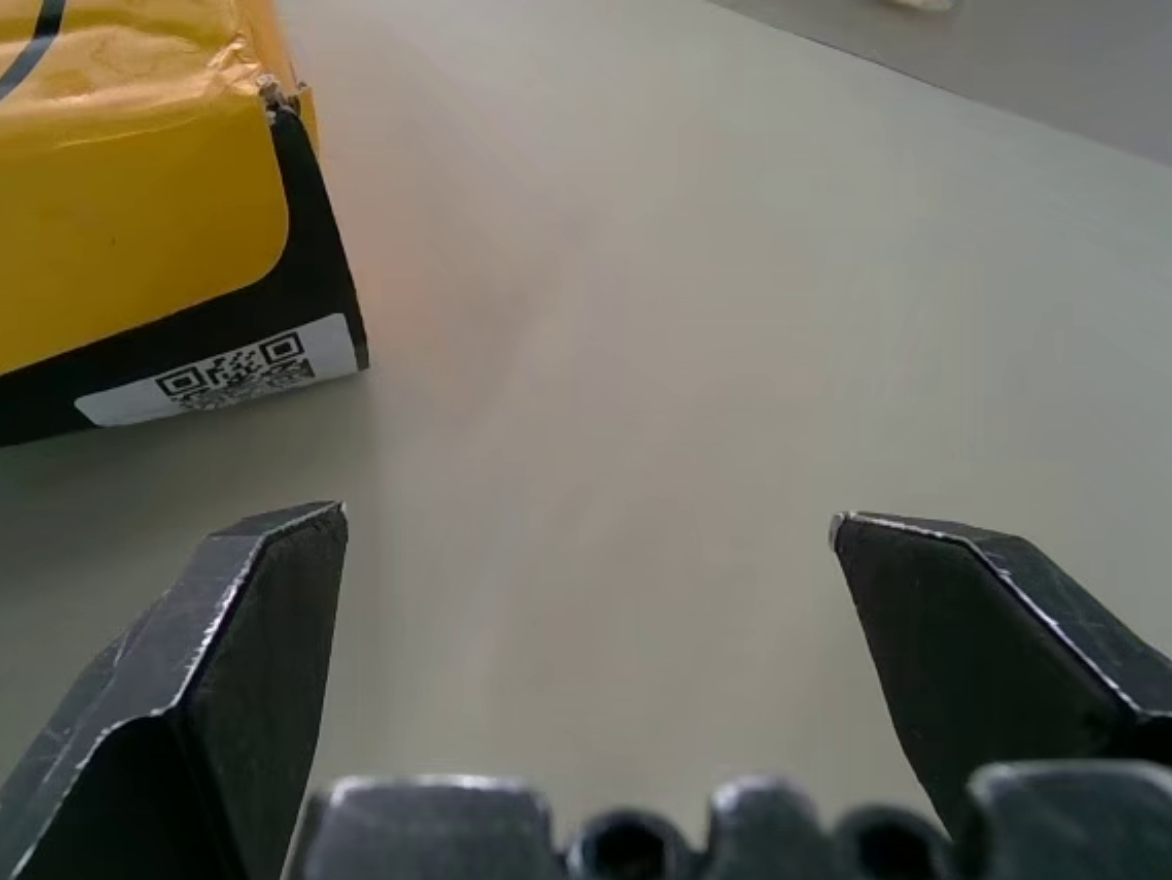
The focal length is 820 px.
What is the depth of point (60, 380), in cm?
15.0
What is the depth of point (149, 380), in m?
0.158
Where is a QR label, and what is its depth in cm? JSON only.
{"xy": [314, 351], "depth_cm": 16.5}
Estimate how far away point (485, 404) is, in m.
0.174
